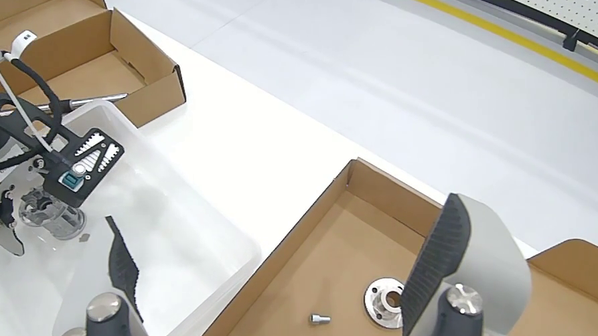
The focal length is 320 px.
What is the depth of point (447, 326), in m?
0.072
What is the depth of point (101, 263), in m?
0.091
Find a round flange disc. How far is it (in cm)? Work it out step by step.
Location: (382, 300)
Endpoints: (382, 327), (383, 277)
Apparent size = √((383 − 382)² + (327 − 277)²) = 50 px
Physical size ≈ 5.1 cm
Depth = focal length × physical size / apparent size = 320 × 5.1 / 50 = 32.6 cm
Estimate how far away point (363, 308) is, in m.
0.352
